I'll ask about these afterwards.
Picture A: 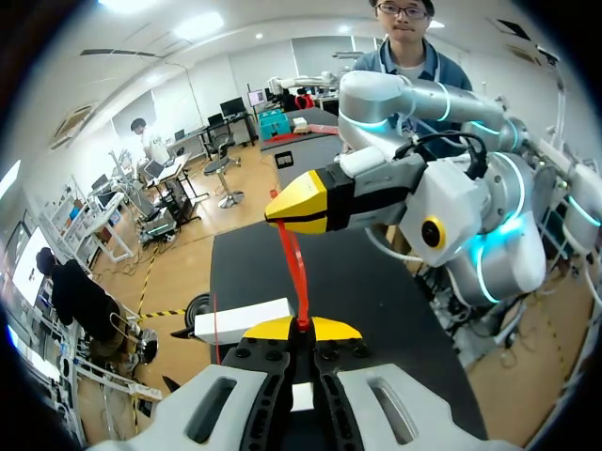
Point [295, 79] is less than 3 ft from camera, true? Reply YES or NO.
NO.
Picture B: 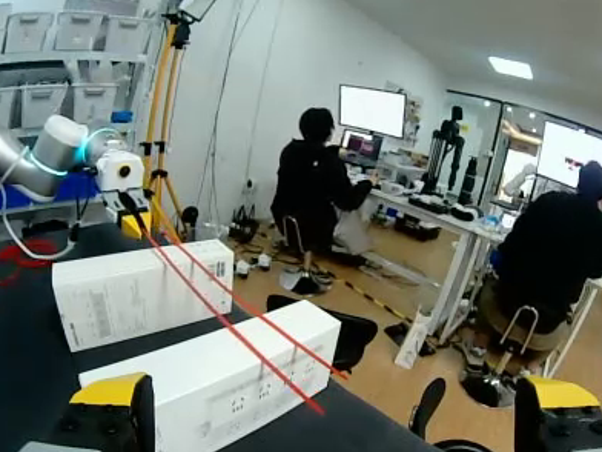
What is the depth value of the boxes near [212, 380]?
0.8 ft.
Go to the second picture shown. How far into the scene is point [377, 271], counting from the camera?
8.7 ft.
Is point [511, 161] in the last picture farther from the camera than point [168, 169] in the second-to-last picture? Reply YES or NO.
YES.
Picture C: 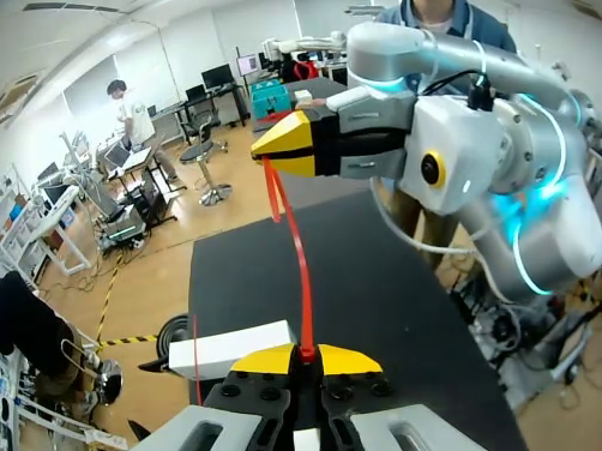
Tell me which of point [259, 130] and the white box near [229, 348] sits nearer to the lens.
The white box near [229, 348].
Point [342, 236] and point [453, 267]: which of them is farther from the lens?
Point [453, 267].
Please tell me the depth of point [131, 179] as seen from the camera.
11.5 ft.
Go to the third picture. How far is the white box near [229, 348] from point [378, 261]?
1.5 ft.
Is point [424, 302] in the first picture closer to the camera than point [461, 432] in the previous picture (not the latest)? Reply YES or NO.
YES.
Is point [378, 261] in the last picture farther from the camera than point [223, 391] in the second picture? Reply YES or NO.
YES.
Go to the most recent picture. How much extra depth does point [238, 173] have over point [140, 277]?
3.4 ft.
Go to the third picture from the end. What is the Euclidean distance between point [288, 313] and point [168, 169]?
8.2 ft.
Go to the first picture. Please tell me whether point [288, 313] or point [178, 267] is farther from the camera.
Point [178, 267].
